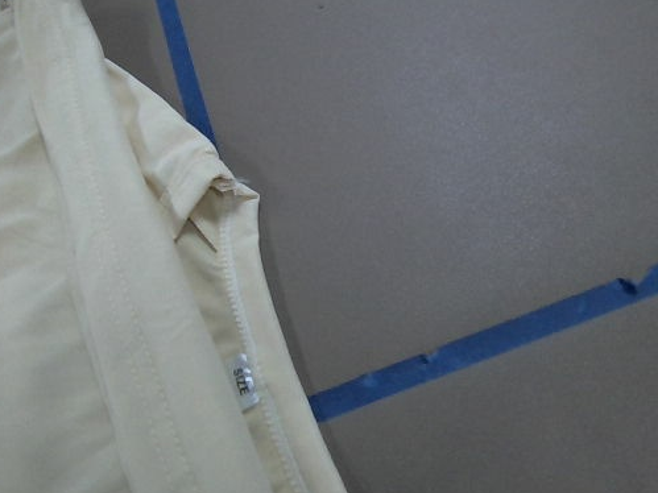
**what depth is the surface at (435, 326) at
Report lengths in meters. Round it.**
0.22 meters

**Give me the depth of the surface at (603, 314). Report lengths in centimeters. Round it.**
21 centimeters

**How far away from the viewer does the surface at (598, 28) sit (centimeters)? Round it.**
26 centimeters

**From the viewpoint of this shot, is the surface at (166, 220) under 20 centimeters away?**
no

